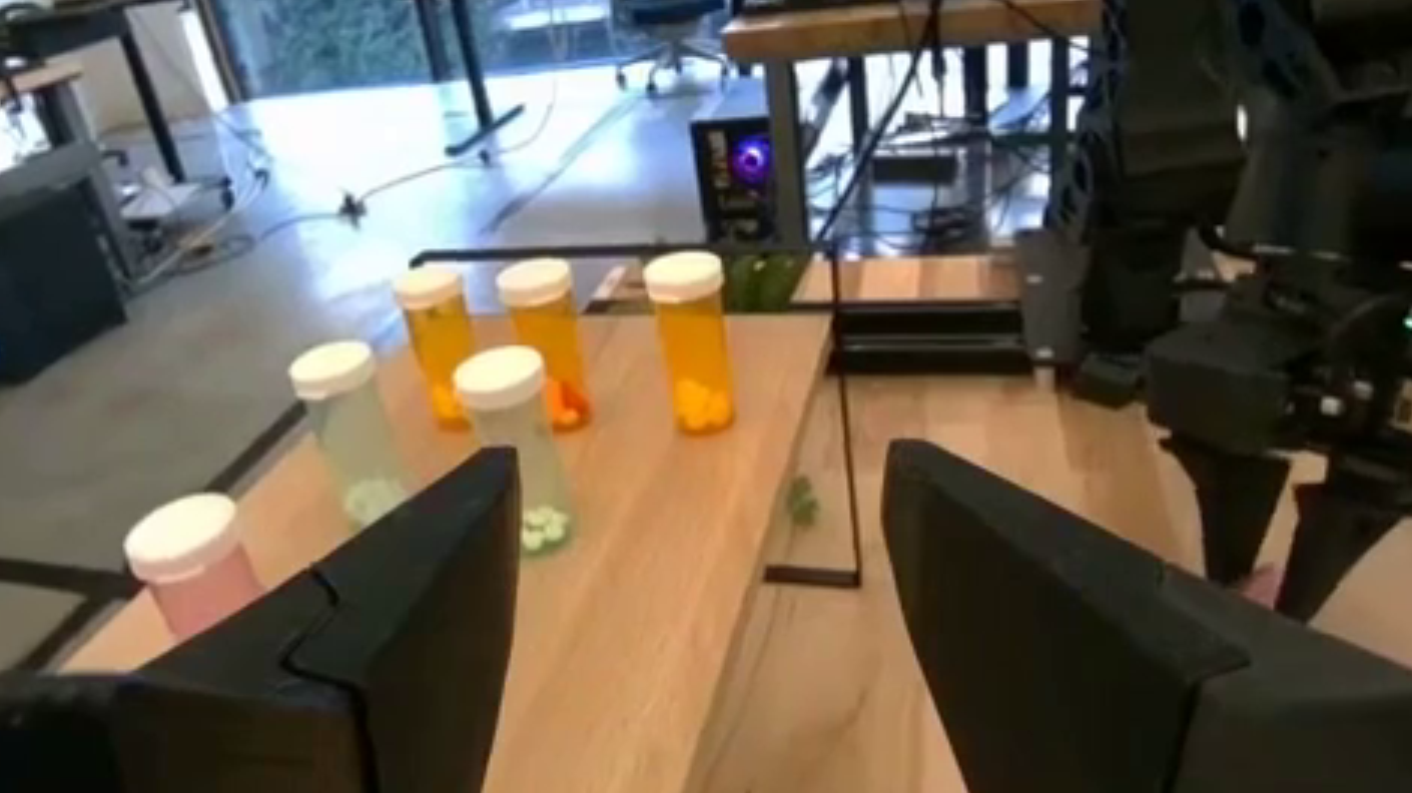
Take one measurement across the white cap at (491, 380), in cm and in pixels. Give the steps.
Real size ≈ 2.6 cm
Edge pixels: (455, 388), (543, 370)
Size in pixels = √((543 − 455)² + (388 − 370)²) = 90 px
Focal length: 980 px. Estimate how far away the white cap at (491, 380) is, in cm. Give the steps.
Distance = focal length × real size ÷ size in pixels = 980 × 2.6 ÷ 90 = 28.3 cm
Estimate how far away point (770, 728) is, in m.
0.407
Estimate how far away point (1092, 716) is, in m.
0.068
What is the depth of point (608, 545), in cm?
30.1
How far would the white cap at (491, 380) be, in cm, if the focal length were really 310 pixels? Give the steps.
Distance = focal length × real size ÷ size in pixels = 310 × 2.6 ÷ 90 = 9.0 cm
